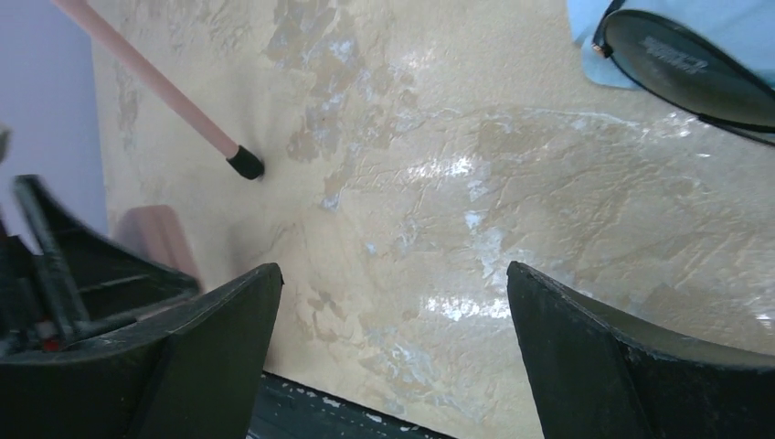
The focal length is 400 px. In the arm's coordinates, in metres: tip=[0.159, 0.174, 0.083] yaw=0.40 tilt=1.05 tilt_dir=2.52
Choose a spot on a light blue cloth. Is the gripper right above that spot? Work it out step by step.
Light blue cloth: pixel (733, 23)
Going straight down, the gripper lands at: (488, 277)
Gap right in the image ≈ 0.098 m
Gap up in the image ≈ 0.093 m
Image right, in the arm's axes = (cos(yaw), sin(yaw)) = (cos(0.40), sin(0.40)) = (0.921, 0.389)
Image up, in the arm's axes = (-sin(yaw), cos(yaw)) = (-0.389, 0.921)
Move = gap right × image right + gap up × image up = 0.098 × (0.921, 0.389) + 0.093 × (-0.389, 0.921) = (0.054, 0.124) m
Goal = tip + move = (0.159, 0.174) + (0.054, 0.124) = (0.213, 0.298) m
Distance to move = √(0.054² + 0.124²) = 0.135 m
Lined up (within 0.02 m)? 0.135 ≥ 0.02, so no
